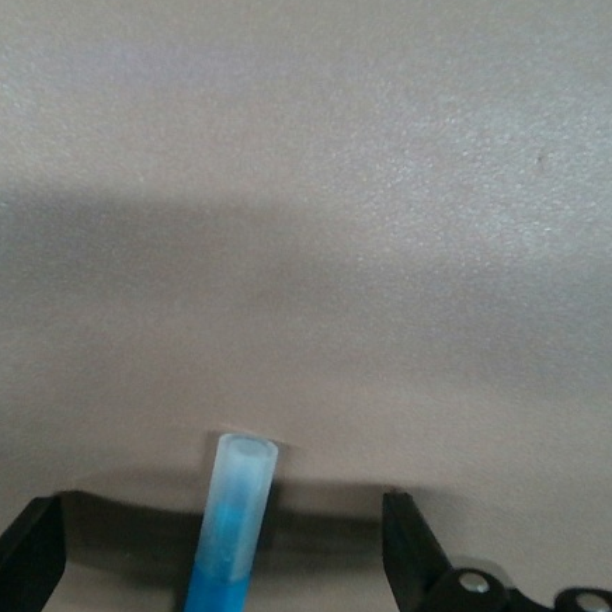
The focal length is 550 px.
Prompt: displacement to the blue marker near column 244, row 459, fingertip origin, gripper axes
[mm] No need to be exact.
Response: right: 7 / up: 23 / back: 22

